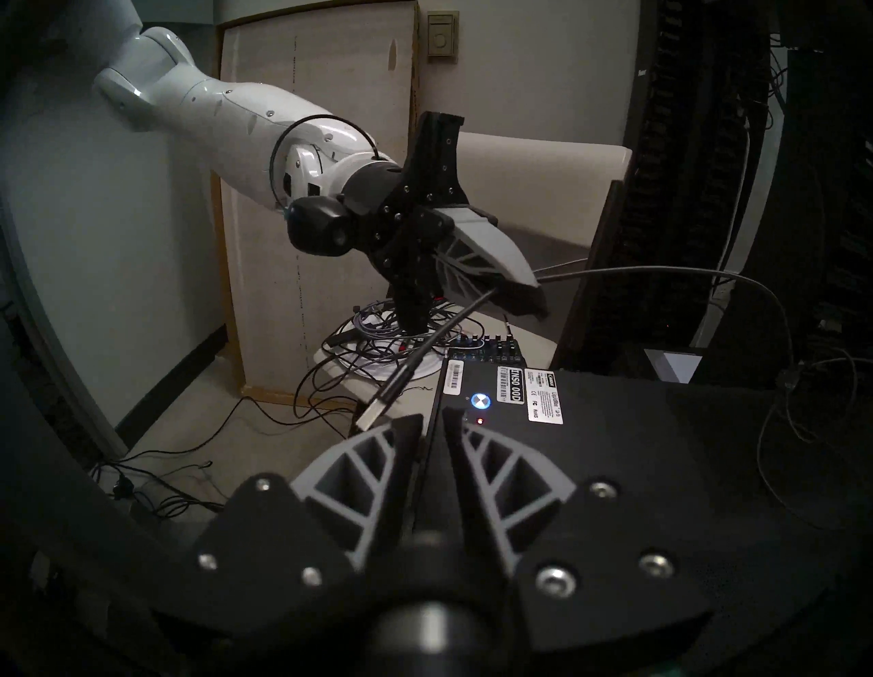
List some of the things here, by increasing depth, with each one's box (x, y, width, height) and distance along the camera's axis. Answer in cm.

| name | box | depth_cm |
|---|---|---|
| white chair | [457, 132, 175, 116] | 69.2 |
| tangled black cable | [307, 298, 178, 94] | 70.5 |
| beige light switch | [427, 11, 32, 49] | 77.2 |

